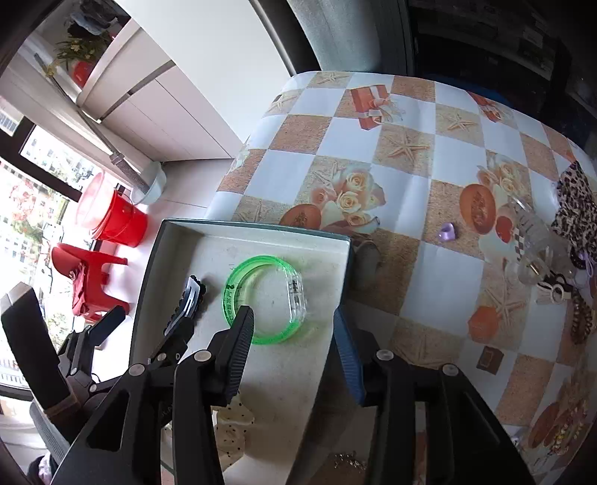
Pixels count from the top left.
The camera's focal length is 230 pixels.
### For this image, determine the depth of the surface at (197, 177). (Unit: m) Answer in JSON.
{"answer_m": 1.160}

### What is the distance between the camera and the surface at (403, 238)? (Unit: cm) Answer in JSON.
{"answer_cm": 17.5}

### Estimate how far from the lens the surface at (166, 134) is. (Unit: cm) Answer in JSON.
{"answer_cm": 89.6}

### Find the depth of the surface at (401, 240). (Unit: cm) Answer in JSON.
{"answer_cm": 17.5}

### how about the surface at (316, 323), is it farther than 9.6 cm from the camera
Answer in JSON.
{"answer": true}

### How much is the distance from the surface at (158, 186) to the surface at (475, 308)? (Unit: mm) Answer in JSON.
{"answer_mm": 1549}

